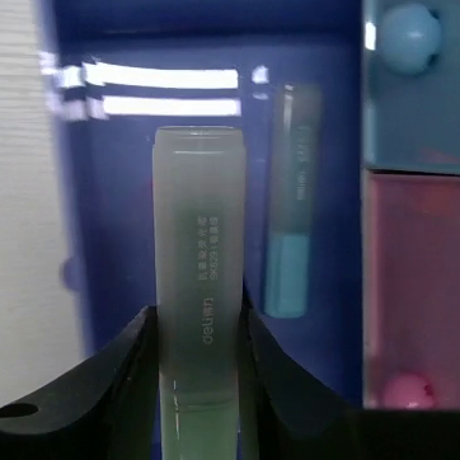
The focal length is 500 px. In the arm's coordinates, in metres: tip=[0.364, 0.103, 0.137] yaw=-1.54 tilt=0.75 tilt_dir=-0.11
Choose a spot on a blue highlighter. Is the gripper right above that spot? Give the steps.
Blue highlighter: at (299, 104)
Spot straight below the gripper: (200, 320)
Gap right in the picture ≈ 0.061 m
Gap up in the picture ≈ 0.083 m
Picture right, in the arm's axes = (cos(yaw), sin(yaw)) = (cos(-1.54), sin(-1.54)) = (0.031, -1.000)
Picture up, in the arm's axes = (-sin(yaw), cos(yaw)) = (1.000, 0.031)
Move = gap right × picture right + gap up × picture up = 0.061 × (0.031, -1.000) + 0.083 × (1.000, 0.031) = (0.085, -0.058) m
New position = tip + move = (0.364, 0.103) + (0.085, -0.058) = (0.449, 0.045) m
Distance to move = √(0.085² + (-0.058)²) = 0.103 m
Lined up (within 0.02 m)? 0.103 ≥ 0.02, so no
